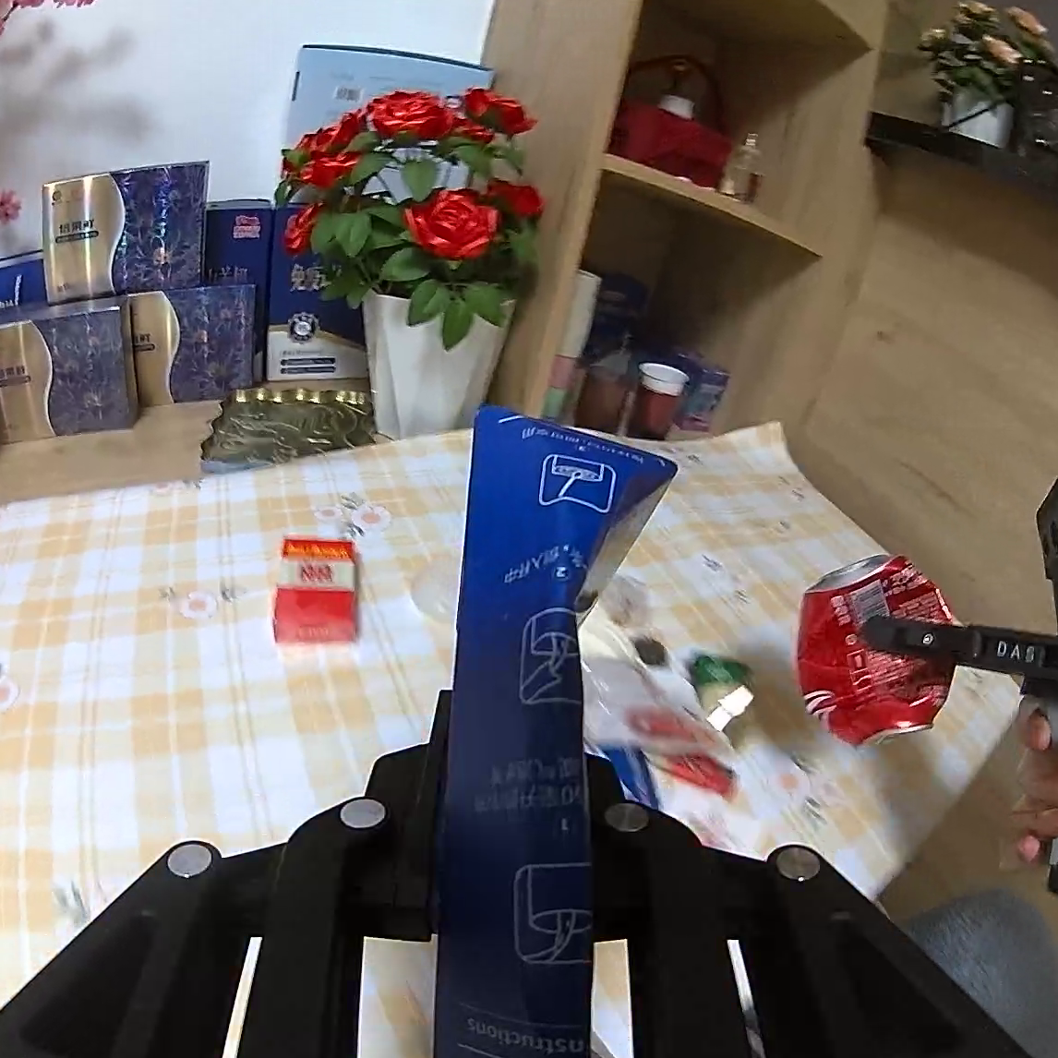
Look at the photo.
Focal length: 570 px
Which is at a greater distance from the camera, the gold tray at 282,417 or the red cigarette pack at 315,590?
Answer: the gold tray
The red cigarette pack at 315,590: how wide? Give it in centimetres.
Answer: About 5.9 centimetres across.
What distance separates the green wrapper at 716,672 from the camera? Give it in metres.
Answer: The depth is 0.376 metres.
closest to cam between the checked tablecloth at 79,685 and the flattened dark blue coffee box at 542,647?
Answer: Closer: the flattened dark blue coffee box
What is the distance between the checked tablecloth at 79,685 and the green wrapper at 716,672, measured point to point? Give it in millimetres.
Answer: About 437 millimetres, straight-line.
